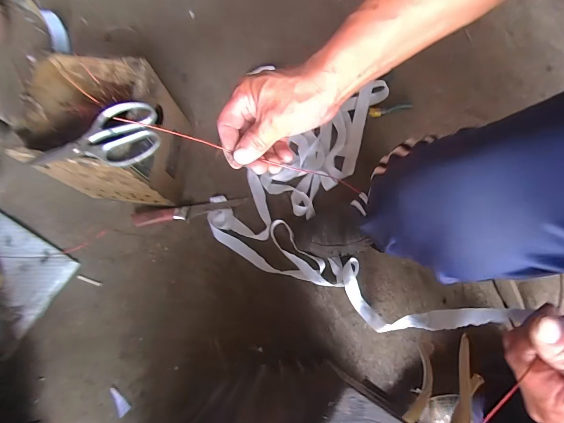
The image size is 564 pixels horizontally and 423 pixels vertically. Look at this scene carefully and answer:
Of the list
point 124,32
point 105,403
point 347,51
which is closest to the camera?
point 347,51

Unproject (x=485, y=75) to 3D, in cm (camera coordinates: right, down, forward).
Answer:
(47.3, -31.7, 80.1)

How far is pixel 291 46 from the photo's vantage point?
0.851 meters

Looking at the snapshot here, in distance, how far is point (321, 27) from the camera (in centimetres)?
85.3

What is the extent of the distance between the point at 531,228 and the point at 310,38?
0.768 m

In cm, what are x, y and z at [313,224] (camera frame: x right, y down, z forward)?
(6.6, 2.6, 71.0)

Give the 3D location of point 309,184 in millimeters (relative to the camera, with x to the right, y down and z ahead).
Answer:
(59, -57, 739)

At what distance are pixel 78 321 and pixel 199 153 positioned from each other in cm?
41.9

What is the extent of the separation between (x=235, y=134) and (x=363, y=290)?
47.6 cm

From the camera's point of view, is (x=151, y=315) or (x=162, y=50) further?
(x=162, y=50)

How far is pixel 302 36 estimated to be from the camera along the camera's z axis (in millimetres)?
851

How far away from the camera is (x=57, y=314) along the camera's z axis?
2.307ft

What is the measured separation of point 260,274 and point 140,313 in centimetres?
25.5

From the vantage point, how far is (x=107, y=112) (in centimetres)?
52.7

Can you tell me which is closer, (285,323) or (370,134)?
(285,323)

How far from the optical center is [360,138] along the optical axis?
29.39 inches

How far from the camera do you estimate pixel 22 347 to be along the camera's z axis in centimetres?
67.7

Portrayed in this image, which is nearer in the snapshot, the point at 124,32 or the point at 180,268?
the point at 180,268

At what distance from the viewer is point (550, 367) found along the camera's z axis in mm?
226

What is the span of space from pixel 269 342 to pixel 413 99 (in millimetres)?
608

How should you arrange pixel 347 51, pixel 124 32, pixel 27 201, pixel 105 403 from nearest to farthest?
pixel 347 51 → pixel 105 403 → pixel 27 201 → pixel 124 32

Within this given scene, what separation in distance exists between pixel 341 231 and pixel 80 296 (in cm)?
54.5

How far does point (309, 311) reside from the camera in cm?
68.7
